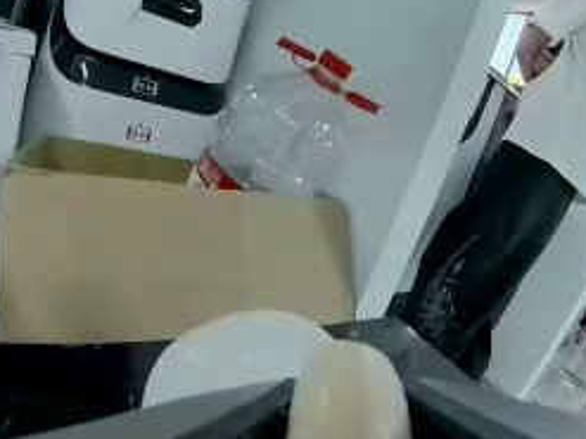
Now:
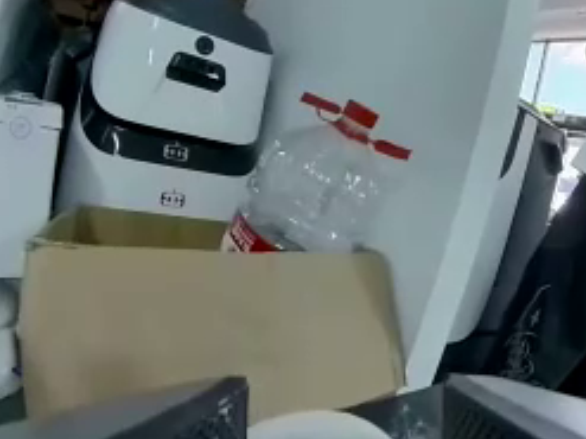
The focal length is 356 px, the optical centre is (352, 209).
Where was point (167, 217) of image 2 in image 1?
[132, 151]
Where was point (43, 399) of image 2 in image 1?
[17, 325]
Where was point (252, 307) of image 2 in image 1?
[217, 242]
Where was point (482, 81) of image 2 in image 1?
[455, 47]
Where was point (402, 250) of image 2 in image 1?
[362, 199]
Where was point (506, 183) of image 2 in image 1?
[468, 147]
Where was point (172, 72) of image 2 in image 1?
[147, 4]
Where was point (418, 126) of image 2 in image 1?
[389, 83]
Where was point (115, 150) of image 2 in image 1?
[83, 80]
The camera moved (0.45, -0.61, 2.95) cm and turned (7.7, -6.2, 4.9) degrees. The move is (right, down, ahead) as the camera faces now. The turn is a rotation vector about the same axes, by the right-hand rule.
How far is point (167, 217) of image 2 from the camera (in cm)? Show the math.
In image 1: (132, 151)
Lens distortion: too large to triangulate
Depth ≈ 86.3 cm
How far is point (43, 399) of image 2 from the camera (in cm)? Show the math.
In image 1: (17, 325)
Lens distortion: too large to triangulate
Depth ≈ 27.7 cm
